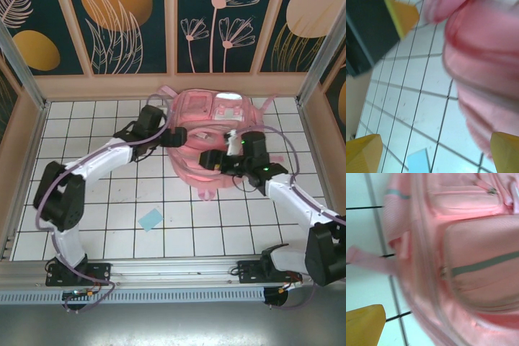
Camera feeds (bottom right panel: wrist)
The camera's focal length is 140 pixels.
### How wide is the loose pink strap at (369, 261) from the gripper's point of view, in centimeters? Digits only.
2.6

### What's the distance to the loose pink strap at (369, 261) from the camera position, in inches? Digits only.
8.9

